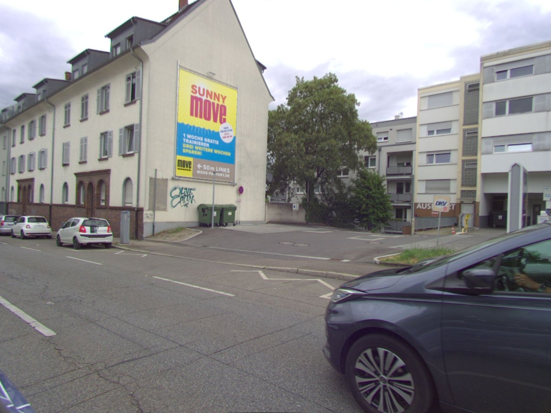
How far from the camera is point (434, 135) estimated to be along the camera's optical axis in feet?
109

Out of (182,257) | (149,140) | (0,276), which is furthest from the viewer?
(149,140)

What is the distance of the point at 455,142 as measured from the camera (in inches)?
1259

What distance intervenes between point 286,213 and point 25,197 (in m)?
27.7

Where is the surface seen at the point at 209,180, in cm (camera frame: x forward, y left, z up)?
(2268, 436, 169)

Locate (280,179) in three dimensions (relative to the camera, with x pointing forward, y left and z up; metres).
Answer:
(31.39, -0.46, 2.36)

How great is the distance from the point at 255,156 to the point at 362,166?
1030 centimetres

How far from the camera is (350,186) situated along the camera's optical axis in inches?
1523

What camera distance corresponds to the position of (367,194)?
101ft

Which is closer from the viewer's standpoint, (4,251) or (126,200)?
(4,251)

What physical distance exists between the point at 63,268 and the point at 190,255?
4844mm

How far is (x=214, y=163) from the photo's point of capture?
75.3 feet

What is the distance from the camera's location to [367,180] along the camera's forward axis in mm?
31382

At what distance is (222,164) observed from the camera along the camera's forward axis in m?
23.5

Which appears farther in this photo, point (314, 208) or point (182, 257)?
point (314, 208)

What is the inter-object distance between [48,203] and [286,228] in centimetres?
2130

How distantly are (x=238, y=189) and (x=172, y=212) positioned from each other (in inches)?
218

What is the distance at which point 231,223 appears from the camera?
2303 cm

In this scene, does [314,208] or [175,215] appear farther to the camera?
[314,208]

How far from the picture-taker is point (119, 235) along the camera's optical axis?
826 inches

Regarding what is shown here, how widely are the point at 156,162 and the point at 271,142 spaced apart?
1170 centimetres

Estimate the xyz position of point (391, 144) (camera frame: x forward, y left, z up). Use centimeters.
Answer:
(3726, -1241, 654)

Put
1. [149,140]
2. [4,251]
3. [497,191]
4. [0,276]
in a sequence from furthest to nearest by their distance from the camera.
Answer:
[497,191], [149,140], [4,251], [0,276]
